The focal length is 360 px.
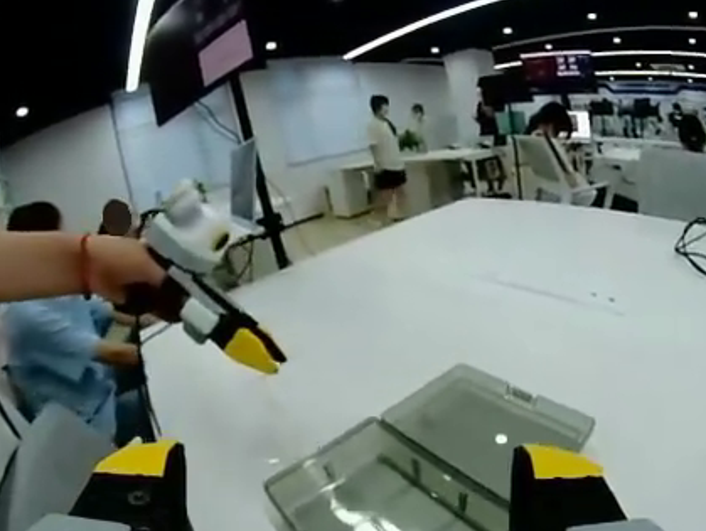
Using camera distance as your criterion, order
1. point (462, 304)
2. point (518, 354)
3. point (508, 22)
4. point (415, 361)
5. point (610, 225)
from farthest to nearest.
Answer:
point (508, 22) → point (610, 225) → point (462, 304) → point (415, 361) → point (518, 354)

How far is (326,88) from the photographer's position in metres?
5.242

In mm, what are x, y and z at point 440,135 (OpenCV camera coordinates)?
(1615, -2416, 6159)

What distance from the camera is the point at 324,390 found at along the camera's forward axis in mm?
410

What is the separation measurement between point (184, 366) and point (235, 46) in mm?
716

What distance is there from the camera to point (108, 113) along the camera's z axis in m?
3.823

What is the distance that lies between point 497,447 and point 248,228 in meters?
0.854

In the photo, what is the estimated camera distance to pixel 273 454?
320mm

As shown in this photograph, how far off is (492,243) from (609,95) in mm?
6199

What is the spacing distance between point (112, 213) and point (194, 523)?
11.401 ft

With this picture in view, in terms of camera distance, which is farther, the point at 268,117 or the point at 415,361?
the point at 268,117

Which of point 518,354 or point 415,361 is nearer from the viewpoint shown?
point 518,354

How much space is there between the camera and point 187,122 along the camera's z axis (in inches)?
173.77

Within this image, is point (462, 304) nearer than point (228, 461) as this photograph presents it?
No

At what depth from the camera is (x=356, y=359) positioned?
0.461 metres

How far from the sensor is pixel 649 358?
0.993 ft

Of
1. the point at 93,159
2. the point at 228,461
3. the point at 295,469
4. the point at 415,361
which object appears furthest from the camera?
the point at 93,159

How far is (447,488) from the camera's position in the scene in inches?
8.90

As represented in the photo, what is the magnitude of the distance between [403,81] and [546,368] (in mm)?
6540

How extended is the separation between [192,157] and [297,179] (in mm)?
1587

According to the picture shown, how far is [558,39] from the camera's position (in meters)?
4.365

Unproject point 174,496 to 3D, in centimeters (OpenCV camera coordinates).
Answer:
(-6.8, 8.7, 10.2)

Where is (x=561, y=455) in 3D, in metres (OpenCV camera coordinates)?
(0.092, 0.081, 0.119)
